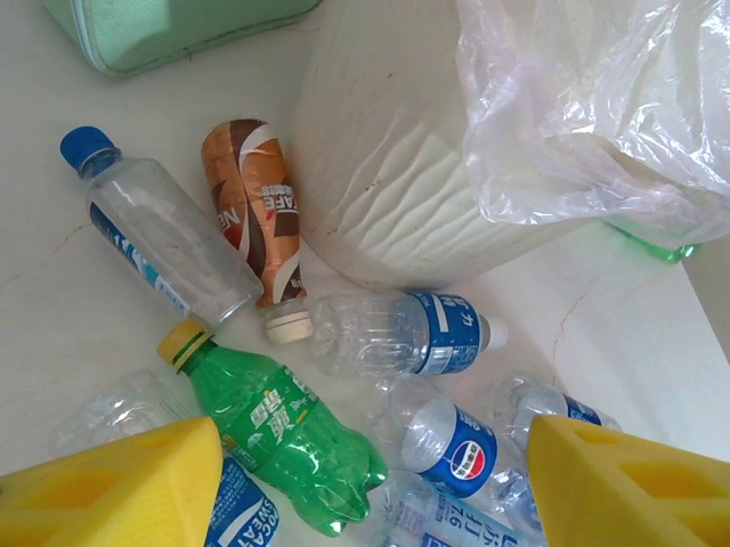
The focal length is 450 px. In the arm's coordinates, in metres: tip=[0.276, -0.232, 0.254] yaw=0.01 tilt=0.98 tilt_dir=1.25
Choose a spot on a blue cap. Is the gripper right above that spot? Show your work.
Blue cap: at (82, 143)
Where the gripper would land: (211, 473)
Gap right in the picture ≈ -0.116 m
Gap up in the picture ≈ 0.194 m
Picture right, in the arm's axes = (cos(yaw), sin(yaw)) = (cos(0.01), sin(0.01)) = (1.000, 0.010)
Picture up, in the arm's axes = (-sin(yaw), cos(yaw)) = (-0.010, 1.000)
Move = gap right · picture right + gap up · picture up = -0.116 · (1.000, 0.010) + 0.194 · (-0.010, 1.000) = (-0.118, 0.193) m
Target = tip + move = (0.276, -0.232) + (-0.118, 0.193) = (0.158, -0.039) m
Distance to move = √((-0.118)² + 0.193²) = 0.226 m
Lined up (within 0.02 m)? 0.226 ≥ 0.02, so no
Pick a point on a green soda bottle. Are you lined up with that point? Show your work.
Green soda bottle: at (282, 433)
Where the gripper would land: (211, 473)
Gap right in the picture ≈ 0.029 m
Gap up in the picture ≈ 0.020 m
Picture right, in the arm's axes = (cos(yaw), sin(yaw)) = (cos(0.01), sin(0.01)) = (1.000, 0.010)
Picture up, in the arm's axes = (-sin(yaw), cos(yaw)) = (-0.010, 1.000)
Move = gap right · picture right + gap up · picture up = 0.029 · (1.000, 0.010) + 0.020 · (-0.010, 1.000) = (0.029, 0.020) m
Target = tip + move = (0.276, -0.232) + (0.029, 0.020) = (0.305, -0.212) m
Distance to move = √(0.029² + 0.020²) = 0.035 m
Lined up (within 0.02 m)? 0.035 ≥ 0.02, so no
